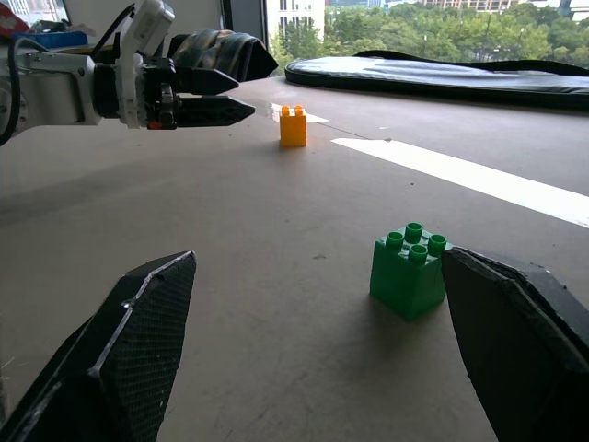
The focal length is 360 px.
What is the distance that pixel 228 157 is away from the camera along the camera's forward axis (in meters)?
0.401

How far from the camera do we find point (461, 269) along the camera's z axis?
89mm

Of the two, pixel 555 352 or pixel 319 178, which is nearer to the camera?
pixel 555 352

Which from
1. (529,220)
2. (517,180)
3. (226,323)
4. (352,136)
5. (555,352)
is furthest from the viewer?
(352,136)

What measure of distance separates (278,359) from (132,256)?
13.4cm

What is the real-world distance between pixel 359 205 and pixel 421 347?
14.2 centimetres

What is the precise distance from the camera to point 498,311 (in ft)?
0.236

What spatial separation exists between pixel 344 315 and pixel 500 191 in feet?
0.660

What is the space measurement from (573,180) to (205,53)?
96.7 cm

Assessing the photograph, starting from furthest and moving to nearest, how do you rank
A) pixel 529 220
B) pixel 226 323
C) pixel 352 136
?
pixel 352 136
pixel 529 220
pixel 226 323

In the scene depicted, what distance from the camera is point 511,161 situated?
1.204 ft

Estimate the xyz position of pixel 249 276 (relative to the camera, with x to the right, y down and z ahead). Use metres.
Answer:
(-0.025, 0.035, 0.229)

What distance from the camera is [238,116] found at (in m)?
0.379

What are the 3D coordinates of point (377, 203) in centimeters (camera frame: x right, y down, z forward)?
(7.3, -1.5, 30.1)

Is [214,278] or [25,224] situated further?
[25,224]

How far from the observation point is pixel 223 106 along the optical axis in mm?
364

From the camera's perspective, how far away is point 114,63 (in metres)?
0.336

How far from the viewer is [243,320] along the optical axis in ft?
0.649

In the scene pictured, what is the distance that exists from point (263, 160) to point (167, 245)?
165 mm

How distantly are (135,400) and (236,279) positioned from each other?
161 millimetres

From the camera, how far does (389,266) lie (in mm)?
192

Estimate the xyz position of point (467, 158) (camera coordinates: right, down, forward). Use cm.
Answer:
(18.4, -6.5, 37.5)

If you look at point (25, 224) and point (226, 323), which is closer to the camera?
point (226, 323)
